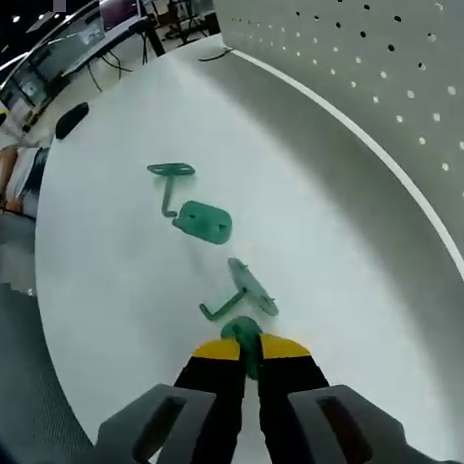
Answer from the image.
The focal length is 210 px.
Input: From this vantage point, how far off is the green mounting plate at (209, 224) in cm?
Output: It's roughly 15.1 cm from the lens.
Input: Is the breadth of the green mounting plate at (209, 224) smaller than 4 cm? Reply YES or NO.
Output: YES
Input: Looking at this photo, what's the depth of the small green plastic hook assembly at (171, 170) in cm?
Output: The camera is 16.9 cm from the small green plastic hook assembly at (171, 170).
